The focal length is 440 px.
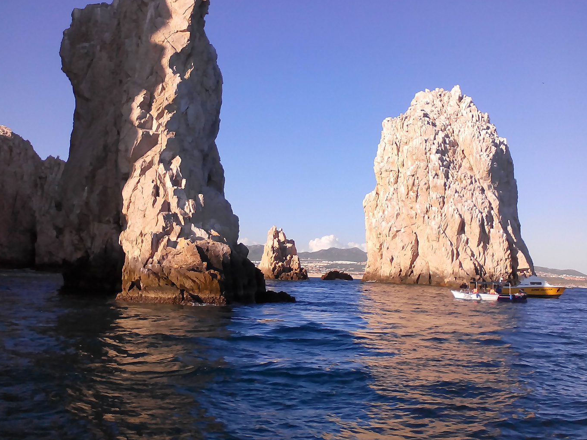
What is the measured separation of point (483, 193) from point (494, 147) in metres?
7.32

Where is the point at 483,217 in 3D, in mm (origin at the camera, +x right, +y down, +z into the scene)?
(24985, -270, 57839)

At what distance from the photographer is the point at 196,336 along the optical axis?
568 inches

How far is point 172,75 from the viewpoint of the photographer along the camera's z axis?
2801 centimetres

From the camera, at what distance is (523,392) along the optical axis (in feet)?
31.7

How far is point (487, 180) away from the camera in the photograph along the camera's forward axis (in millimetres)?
62794

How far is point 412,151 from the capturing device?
214 feet

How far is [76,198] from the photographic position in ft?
96.7

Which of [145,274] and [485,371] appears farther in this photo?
[145,274]

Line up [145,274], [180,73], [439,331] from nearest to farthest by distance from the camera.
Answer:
1. [439,331]
2. [145,274]
3. [180,73]

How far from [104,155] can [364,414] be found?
26841mm

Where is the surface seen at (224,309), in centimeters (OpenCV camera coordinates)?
(-353, 461, 2258)

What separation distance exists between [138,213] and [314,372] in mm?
17817

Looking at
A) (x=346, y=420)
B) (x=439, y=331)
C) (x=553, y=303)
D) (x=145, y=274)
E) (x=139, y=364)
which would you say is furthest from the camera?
(x=553, y=303)

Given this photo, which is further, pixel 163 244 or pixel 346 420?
pixel 163 244

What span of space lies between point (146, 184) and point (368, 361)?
1824 cm

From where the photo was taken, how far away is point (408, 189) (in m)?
65.3

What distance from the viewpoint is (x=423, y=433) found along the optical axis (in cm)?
709

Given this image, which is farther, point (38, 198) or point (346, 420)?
point (38, 198)

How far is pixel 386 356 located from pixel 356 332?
4999mm

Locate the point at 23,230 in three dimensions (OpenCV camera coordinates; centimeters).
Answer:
(-3119, 120, 5068)

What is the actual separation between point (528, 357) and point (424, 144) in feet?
179

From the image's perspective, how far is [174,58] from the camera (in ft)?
93.1
